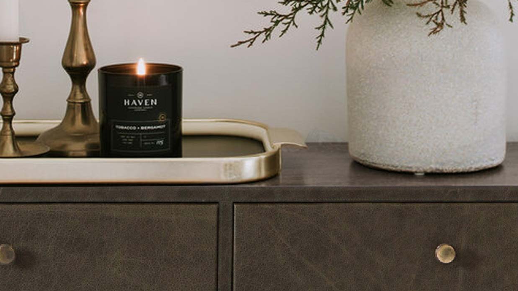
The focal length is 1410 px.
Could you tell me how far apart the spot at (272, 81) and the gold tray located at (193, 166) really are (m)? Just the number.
0.32

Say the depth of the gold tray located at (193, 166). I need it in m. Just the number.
1.32

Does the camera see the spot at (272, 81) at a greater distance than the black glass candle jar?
yes

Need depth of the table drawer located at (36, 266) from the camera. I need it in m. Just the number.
1.32

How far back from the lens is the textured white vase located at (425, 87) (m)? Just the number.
1.37

